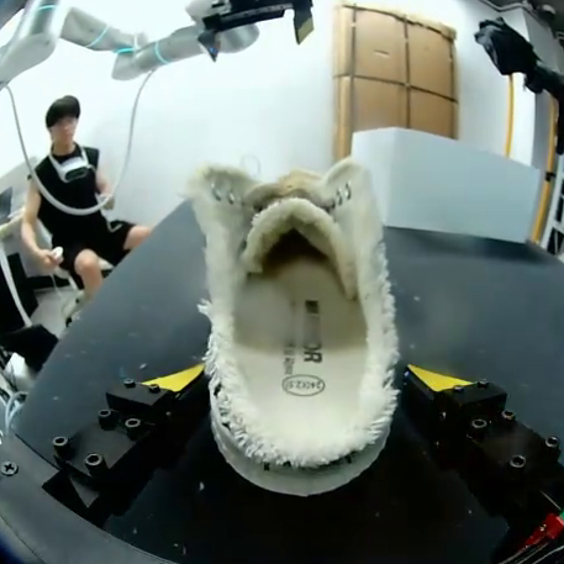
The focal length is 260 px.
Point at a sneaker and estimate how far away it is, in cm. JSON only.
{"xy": [299, 357], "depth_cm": 11.1}
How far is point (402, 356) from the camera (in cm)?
14.8
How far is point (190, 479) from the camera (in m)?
0.077
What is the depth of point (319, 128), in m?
1.342
